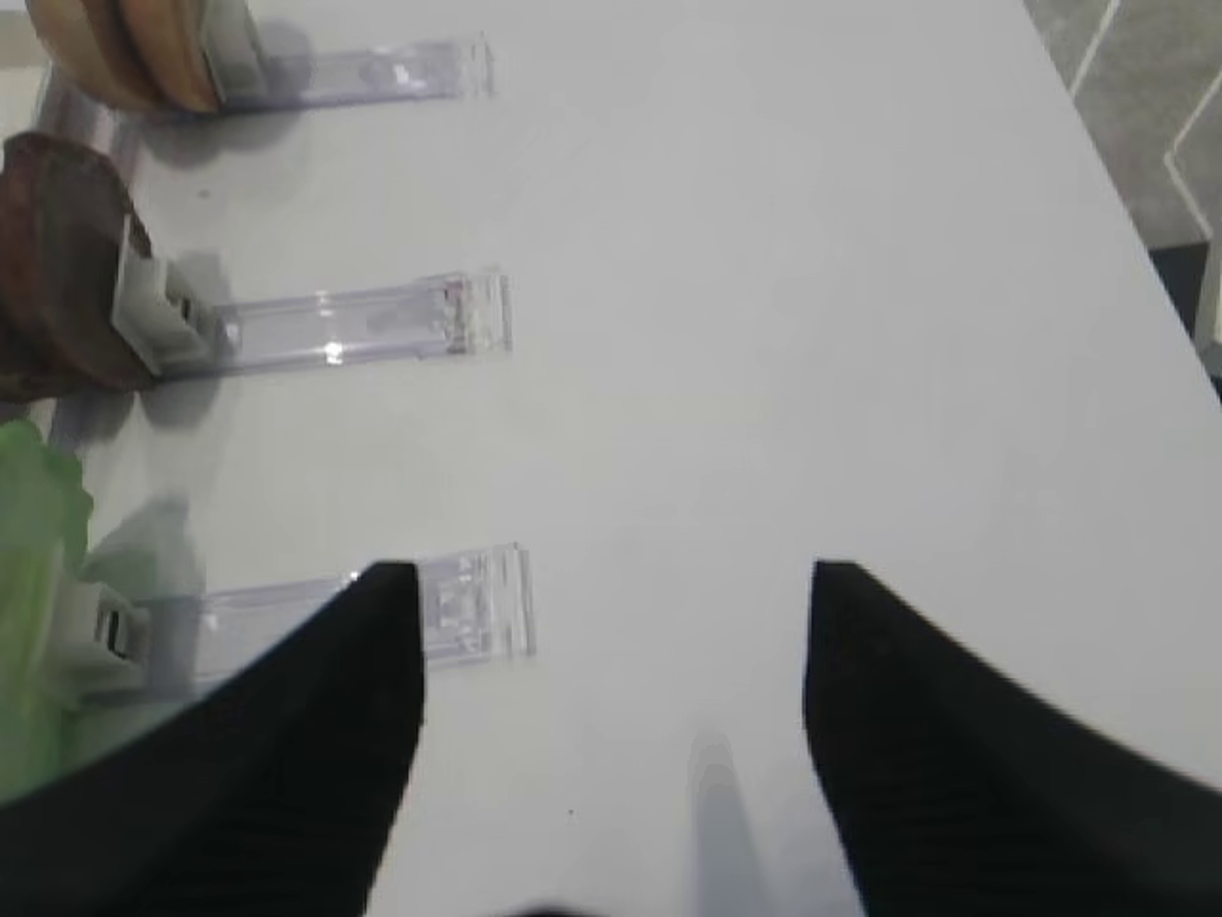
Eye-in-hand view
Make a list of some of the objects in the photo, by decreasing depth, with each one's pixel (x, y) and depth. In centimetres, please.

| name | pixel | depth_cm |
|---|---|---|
| clear plastic rail | [451, 69] | 46.1 |
| clear plastic rail | [464, 314] | 38.6 |
| clear plastic rail | [476, 606] | 32.3 |
| brown wooden disc | [63, 207] | 30.8 |
| green plastic object | [46, 509] | 28.3 |

